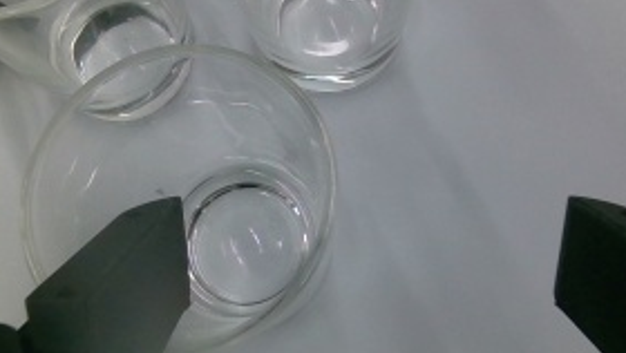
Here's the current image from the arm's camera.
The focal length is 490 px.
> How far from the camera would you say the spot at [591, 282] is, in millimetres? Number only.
85
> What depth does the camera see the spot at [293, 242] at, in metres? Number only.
0.19
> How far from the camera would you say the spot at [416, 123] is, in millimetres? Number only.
202
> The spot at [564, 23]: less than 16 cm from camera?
No
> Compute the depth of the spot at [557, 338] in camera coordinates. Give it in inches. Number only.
7
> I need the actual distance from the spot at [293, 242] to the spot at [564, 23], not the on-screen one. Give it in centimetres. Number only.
15
